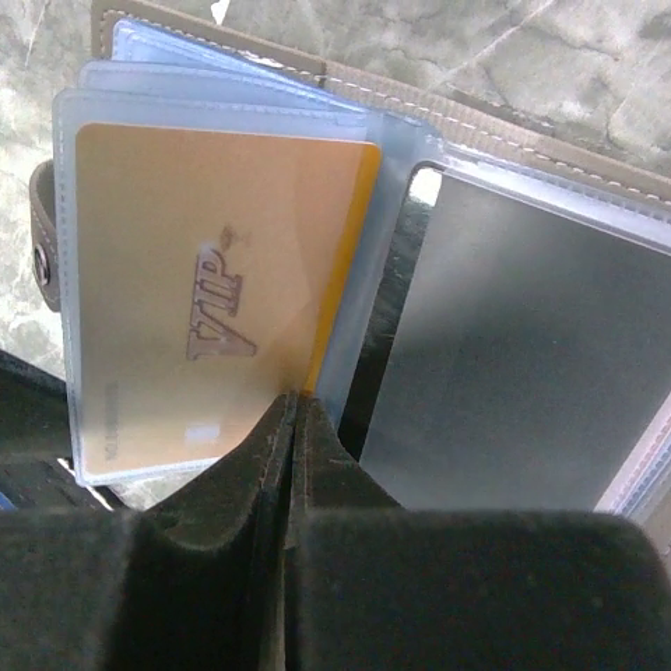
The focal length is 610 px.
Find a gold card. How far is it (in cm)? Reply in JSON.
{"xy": [221, 213], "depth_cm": 11.2}
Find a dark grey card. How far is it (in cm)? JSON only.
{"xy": [555, 325], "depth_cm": 10.8}
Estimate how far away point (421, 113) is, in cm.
11.5
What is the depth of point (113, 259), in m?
0.109
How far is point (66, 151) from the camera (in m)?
0.095
